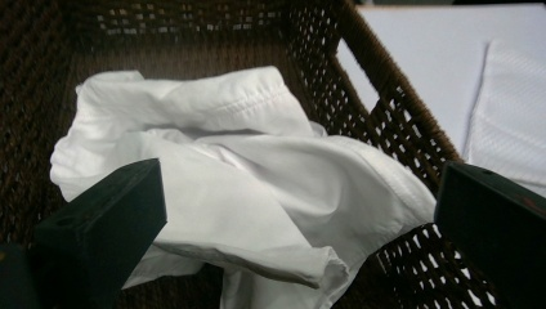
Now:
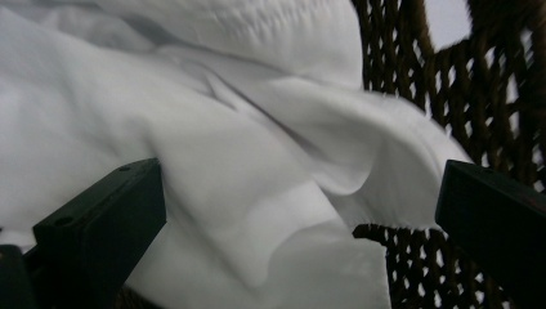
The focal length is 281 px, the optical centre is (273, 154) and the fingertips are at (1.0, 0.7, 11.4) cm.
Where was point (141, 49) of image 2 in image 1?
[184, 142]
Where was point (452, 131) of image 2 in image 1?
[397, 156]
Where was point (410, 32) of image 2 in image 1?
[355, 111]
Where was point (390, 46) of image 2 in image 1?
[349, 124]
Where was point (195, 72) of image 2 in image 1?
[213, 149]
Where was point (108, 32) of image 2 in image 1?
[171, 136]
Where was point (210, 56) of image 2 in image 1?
[226, 136]
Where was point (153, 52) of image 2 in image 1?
[191, 142]
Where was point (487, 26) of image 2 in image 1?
[381, 89]
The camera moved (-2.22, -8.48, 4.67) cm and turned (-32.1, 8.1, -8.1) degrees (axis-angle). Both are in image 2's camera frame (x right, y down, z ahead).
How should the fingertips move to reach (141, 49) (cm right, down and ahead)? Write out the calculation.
Match in image 1: (184, 142)
Lens distortion: small
With the camera's turn undone = (184, 142) rotated by (32.1, -8.1, 8.1) degrees = (126, -69)
Shift in y = -69 - 49 = -118 px
Pixels from centre = -69 - 154 = -223 px
Depth = (focal length * move down - pixels from centre * move ahead) / shift = (281 * (-8.48) - (-223) * 4.67) / (-118) = (-2382.88 - (-1041.41)) / (-118) = -1341.47 / (-118) = 11.4 cm
Right of the camera = (x - centre x) * depth / focal length = (141 - 273) * 11.4 / 281 = -5.4 cm
Down from the camera = (y - centre y) * depth / focal length = (49 - 154) * 11.4 / 281 = -4.3 cm
Offset = (right, down, depth) - fingertips = (-5.4, -4.3, 11.4) - (1.0, 0.7, 11.4) = (-6.4, -5.0, 0.0) cm
Would the fingertips close on that exact spot? no
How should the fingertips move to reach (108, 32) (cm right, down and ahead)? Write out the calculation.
Match in image 1: (171, 136)
Lens distortion: small
With the camera's turn undone = (171, 136) rotated by (32.1, -8.1, 8.1) degrees = (107, -83)
Shift in y = -83 - 32 = -115 px
Pixels from centre = -83 - 154 = -237 px
Depth = (focal length * move down - pixels from centre * move ahead) / shift = (281 * (-8.48) - (-237) * 4.67) / (-115) = (-2382.88 - (-1106.79)) / (-115) = -1276.09 / (-115) = 11.1 cm
Right of the camera = (x - centre x) * depth / focal length = (108 - 273) * 11.1 / 281 = -6.5 cm
Down from the camera = (y - centre y) * depth / focal length = (32 - 154) * 11.1 / 281 = -4.8 cm
Offset = (right, down, depth) - fingertips = (-6.5, -4.8, 11.1) - (1.0, 0.7, 11.4) = (-7.5, -5.5, -0.3) cm
Would the fingertips close on that exact spot? no
